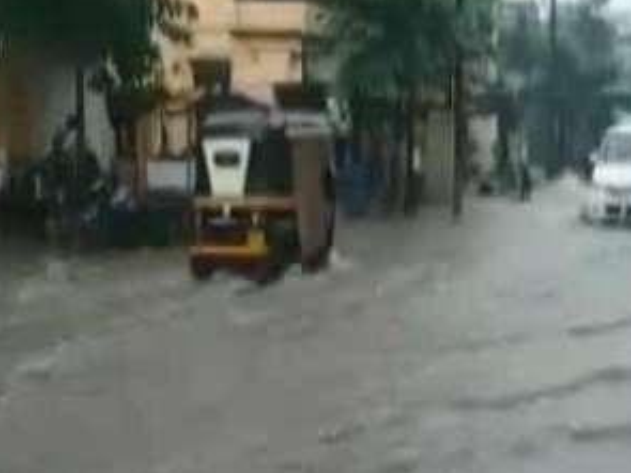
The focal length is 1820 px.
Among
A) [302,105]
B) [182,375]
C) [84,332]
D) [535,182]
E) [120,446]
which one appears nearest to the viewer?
[120,446]

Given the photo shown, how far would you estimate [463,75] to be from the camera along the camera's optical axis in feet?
117

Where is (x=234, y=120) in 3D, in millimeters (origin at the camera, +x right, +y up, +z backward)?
(-905, 1293, -20552)

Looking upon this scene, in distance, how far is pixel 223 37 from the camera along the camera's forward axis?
3283 cm

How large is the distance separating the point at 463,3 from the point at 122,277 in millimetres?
14144

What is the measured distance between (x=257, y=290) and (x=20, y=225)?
6.87m

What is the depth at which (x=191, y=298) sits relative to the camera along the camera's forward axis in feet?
61.6

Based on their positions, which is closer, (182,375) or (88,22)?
(182,375)

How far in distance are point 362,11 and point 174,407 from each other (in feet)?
69.7

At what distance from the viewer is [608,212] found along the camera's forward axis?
1296 inches

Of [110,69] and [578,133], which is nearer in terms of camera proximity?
[110,69]

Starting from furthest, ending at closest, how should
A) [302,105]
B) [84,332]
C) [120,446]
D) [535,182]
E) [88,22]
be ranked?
1. [535,182]
2. [302,105]
3. [88,22]
4. [84,332]
5. [120,446]

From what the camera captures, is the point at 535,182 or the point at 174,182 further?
the point at 535,182

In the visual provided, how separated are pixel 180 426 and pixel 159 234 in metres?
14.7

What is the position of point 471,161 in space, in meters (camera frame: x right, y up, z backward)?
(3.92, 1.88, -45.68)

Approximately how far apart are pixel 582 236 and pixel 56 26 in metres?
9.81

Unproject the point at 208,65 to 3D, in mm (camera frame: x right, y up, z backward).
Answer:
(-1805, 2901, -31173)

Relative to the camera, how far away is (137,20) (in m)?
24.3

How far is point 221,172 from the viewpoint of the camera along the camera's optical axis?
20491mm

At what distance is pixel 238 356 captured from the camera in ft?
47.2

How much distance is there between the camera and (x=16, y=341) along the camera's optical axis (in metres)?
15.3

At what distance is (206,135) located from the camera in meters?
20.5

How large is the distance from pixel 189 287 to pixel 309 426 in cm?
902
